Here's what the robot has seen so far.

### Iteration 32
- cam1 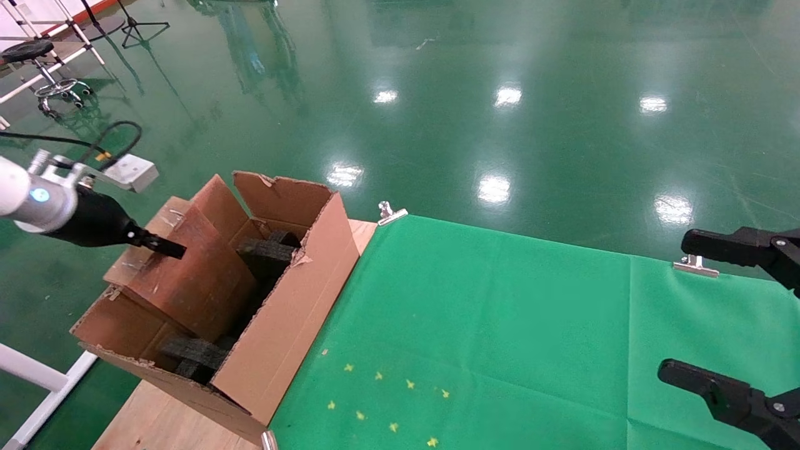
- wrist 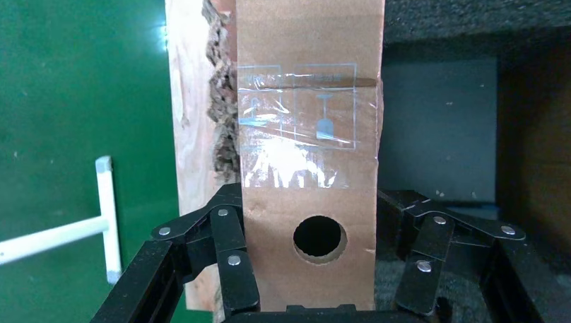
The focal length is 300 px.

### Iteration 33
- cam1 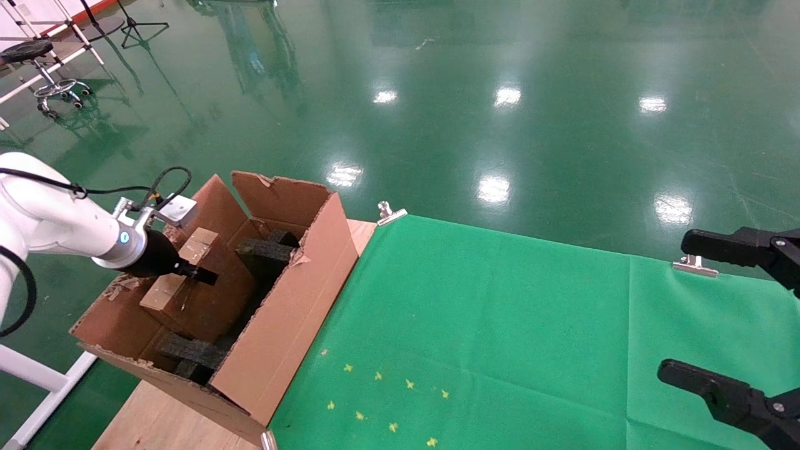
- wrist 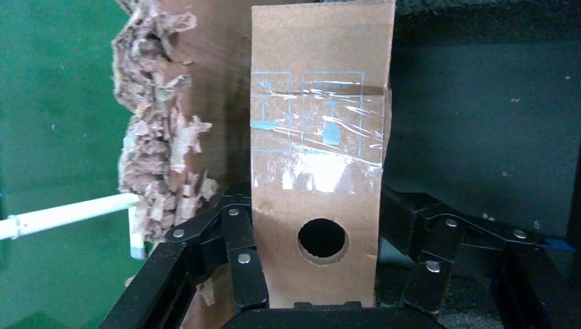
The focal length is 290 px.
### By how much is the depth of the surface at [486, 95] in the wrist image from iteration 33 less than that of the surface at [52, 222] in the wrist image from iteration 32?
166 millimeters

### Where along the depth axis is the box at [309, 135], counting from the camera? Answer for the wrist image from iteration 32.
117 millimeters

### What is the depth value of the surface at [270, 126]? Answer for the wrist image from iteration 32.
118 millimeters

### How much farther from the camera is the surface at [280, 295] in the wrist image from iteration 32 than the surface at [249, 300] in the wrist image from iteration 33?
48 millimeters

